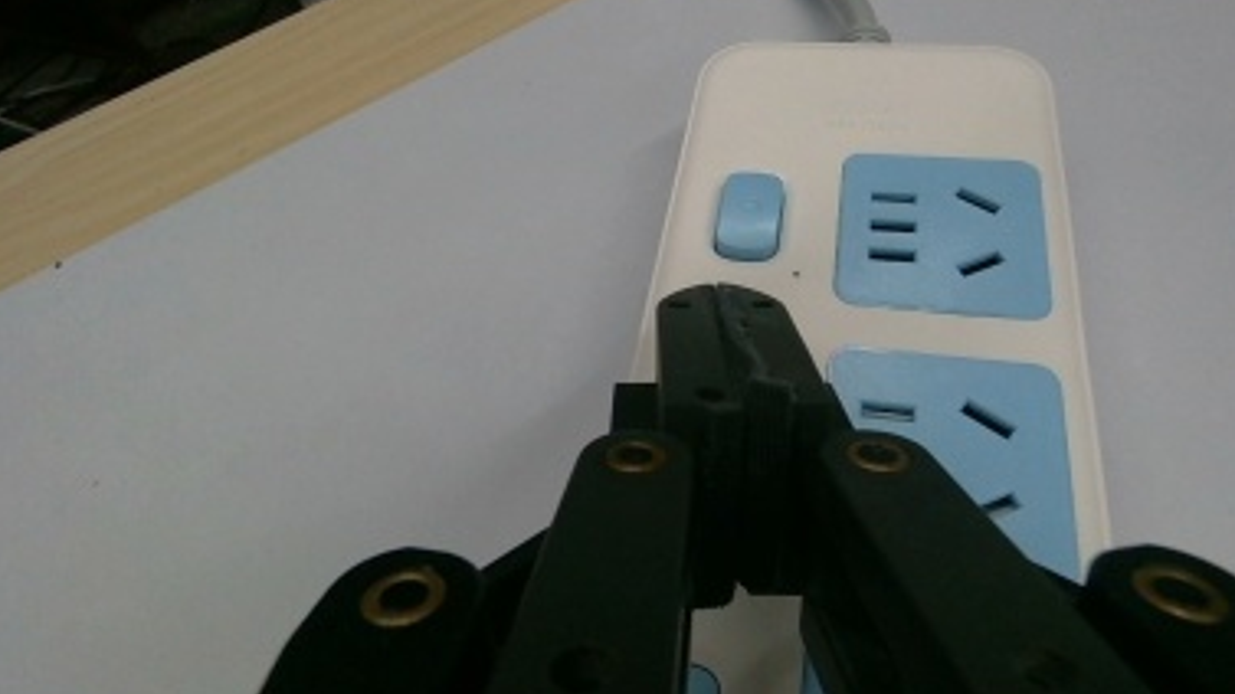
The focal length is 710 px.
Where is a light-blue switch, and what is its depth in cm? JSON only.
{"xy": [751, 214], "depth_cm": 12.9}
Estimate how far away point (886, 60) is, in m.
0.147
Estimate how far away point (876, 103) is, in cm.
14.2
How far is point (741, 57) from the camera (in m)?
0.152
